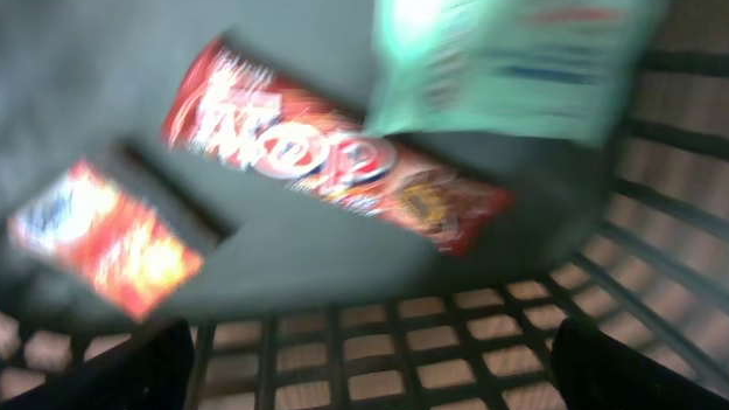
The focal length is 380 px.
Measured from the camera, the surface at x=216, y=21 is 172 millimetres away.
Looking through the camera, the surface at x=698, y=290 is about 182 millimetres away.
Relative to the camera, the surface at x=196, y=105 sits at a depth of 174 millimetres.
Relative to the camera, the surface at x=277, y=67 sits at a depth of 183 millimetres.
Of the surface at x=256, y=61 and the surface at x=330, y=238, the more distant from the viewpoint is the surface at x=330, y=238.
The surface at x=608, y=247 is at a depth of 229 millimetres.
